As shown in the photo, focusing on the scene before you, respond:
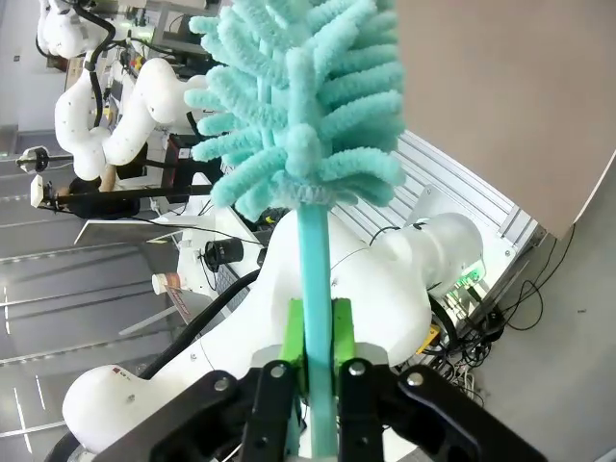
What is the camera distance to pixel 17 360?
7.517 ft

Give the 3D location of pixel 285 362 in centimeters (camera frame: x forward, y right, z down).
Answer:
(10.5, -0.7, 3.9)

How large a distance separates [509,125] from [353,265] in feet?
1.050

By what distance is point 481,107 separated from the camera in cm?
47.4

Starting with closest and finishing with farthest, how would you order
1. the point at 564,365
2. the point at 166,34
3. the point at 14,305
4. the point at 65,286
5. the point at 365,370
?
the point at 365,370, the point at 564,365, the point at 166,34, the point at 14,305, the point at 65,286

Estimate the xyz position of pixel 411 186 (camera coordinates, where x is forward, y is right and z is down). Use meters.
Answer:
(0.739, 0.227, -0.115)

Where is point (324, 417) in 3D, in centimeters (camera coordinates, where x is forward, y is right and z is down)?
(12.1, 0.6, 6.8)

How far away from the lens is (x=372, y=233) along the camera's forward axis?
842 mm

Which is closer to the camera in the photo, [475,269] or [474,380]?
[475,269]

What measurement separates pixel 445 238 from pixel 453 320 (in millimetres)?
199

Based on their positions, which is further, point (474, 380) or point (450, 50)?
point (474, 380)

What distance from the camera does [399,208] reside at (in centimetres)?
77.4

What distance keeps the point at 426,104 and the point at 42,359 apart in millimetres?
3575

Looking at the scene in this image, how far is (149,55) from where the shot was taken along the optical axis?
1970mm

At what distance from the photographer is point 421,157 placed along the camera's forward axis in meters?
0.709

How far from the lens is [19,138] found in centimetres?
434.8

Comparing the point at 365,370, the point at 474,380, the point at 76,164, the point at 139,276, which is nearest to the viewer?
the point at 365,370

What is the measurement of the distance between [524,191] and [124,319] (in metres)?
3.683

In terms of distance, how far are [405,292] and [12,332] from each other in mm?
3704

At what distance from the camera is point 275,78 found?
0.307ft

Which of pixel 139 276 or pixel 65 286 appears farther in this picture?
pixel 139 276

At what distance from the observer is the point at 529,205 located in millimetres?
442

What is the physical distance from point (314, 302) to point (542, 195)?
46.6 centimetres
